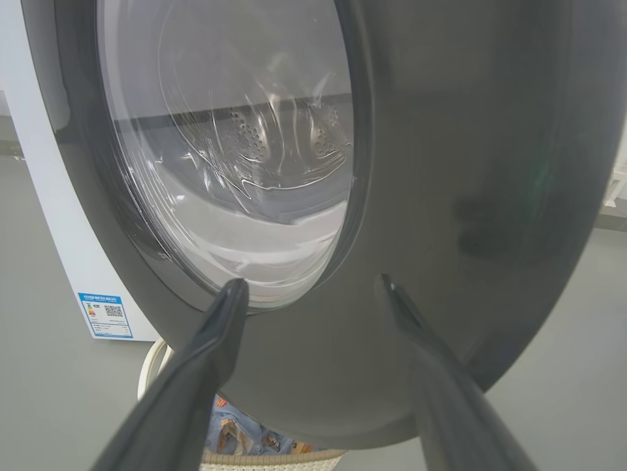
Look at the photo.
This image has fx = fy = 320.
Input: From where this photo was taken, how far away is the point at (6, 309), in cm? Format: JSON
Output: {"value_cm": 61.3}
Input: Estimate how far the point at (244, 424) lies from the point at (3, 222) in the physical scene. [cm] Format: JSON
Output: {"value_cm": 86.3}
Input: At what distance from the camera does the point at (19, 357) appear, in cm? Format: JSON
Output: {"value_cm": 54.0}
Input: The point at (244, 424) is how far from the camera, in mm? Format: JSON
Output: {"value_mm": 430}
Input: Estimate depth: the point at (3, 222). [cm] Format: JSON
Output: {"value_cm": 82.5}
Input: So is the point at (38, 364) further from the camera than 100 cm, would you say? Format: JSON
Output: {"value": false}
